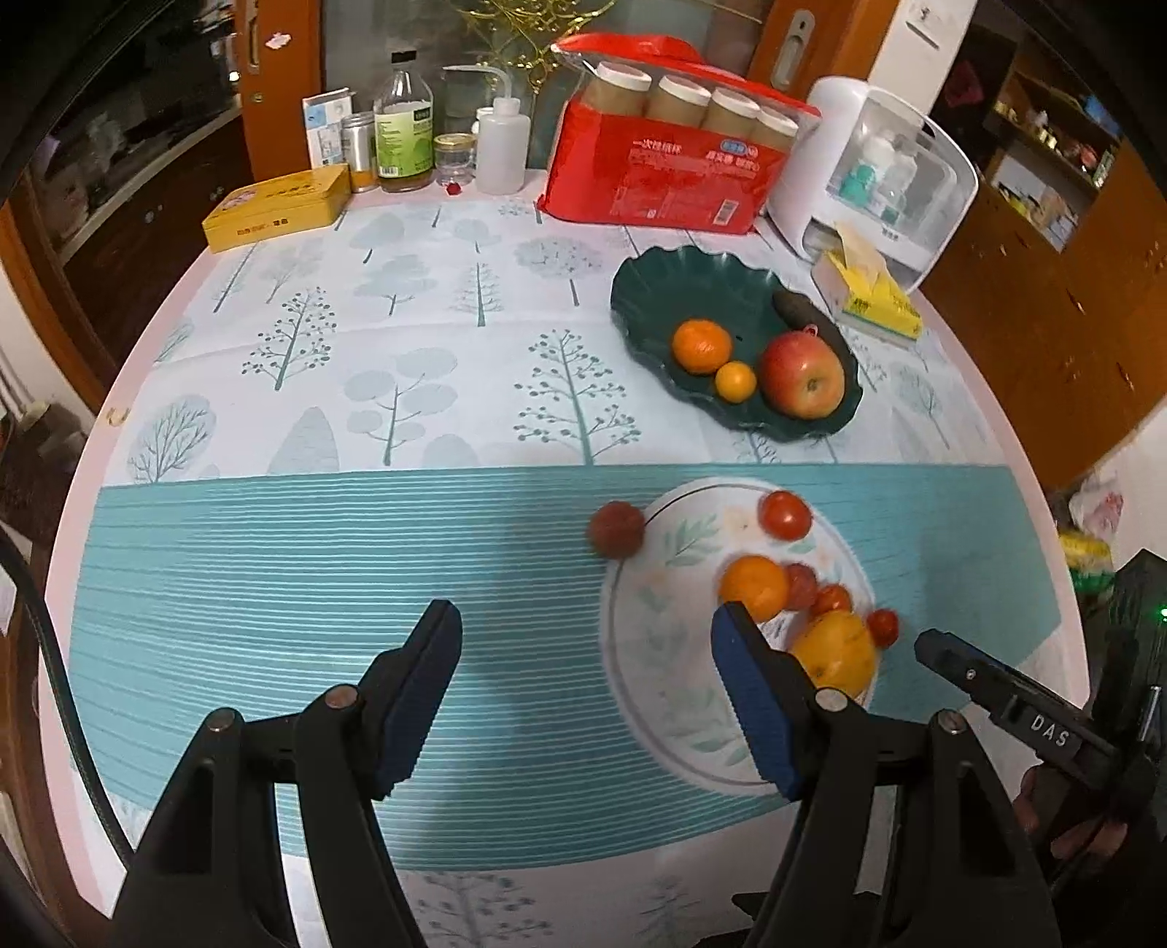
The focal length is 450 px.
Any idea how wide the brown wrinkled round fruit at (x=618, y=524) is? 3.1 centimetres.
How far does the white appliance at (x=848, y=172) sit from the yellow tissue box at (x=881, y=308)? 27.1 centimetres.
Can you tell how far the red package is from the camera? 37.8 centimetres.
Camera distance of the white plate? 25.0 centimetres.
